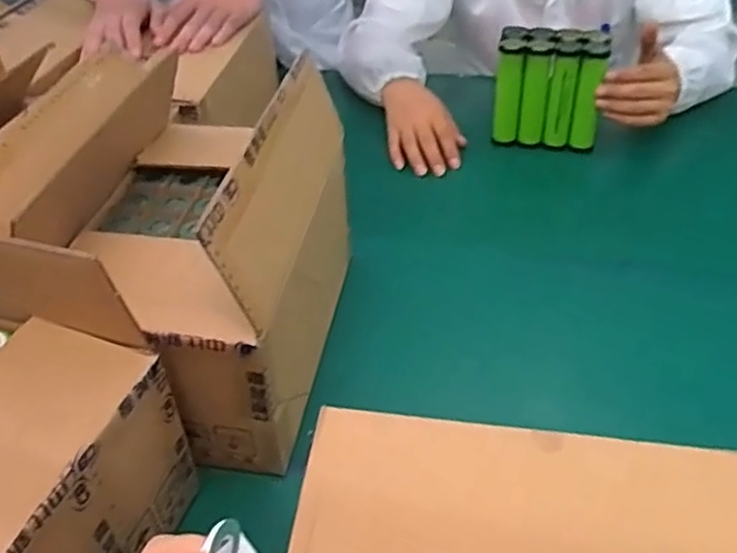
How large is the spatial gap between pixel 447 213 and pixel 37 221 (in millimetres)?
505

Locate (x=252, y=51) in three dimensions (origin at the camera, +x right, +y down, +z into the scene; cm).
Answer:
(-14.9, -28.9, 89.1)

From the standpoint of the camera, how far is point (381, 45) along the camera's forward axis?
1.021 metres

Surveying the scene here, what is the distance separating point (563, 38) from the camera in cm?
87.0

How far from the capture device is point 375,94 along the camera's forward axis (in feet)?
3.230

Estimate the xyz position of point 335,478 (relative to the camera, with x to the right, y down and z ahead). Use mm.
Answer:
(-18, 108, 371)

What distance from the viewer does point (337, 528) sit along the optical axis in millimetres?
359

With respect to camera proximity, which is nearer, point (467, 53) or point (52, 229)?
point (52, 229)

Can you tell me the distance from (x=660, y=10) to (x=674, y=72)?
29.5cm

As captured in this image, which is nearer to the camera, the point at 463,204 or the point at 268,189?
the point at 268,189

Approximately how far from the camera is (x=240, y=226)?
1.533 ft

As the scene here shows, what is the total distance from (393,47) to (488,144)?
20.8 centimetres

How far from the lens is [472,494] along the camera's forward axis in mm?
373

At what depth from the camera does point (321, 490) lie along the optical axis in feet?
1.206

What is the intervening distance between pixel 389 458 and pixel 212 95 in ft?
1.773

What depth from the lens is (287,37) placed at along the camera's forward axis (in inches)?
43.93

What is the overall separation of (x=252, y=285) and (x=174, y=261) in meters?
0.111

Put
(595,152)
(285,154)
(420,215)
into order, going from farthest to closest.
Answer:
(595,152)
(420,215)
(285,154)

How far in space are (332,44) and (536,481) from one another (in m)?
0.965

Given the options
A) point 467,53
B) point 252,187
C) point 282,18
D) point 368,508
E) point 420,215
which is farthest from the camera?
point 467,53

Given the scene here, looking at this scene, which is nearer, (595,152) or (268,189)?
(268,189)

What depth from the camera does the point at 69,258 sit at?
0.403m

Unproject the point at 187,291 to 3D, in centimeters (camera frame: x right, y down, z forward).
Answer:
(-14.6, 1.2, 56.0)
